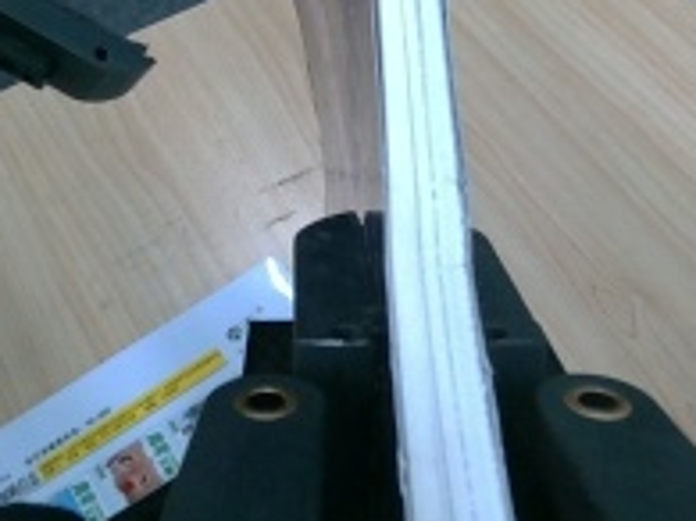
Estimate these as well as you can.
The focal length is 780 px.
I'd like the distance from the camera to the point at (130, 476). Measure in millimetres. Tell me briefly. Along the camera's viewing axis, the point at (130, 476) is 333 mm out.
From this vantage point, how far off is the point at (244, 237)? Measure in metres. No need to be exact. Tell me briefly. The range from the camera to the point at (244, 237) is 0.41 m.
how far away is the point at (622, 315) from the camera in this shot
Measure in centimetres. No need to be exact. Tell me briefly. Relative to the camera, the point at (622, 315) sits at a depth of 39 cm.
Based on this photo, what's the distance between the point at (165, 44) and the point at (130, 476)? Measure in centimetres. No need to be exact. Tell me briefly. Between the point at (165, 44) and the point at (130, 476), the distance is 27 cm.
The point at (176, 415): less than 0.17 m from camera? no
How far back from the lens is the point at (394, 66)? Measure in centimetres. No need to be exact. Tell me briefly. Relative to the camera, the point at (394, 66) sits at a depth of 8 cm.
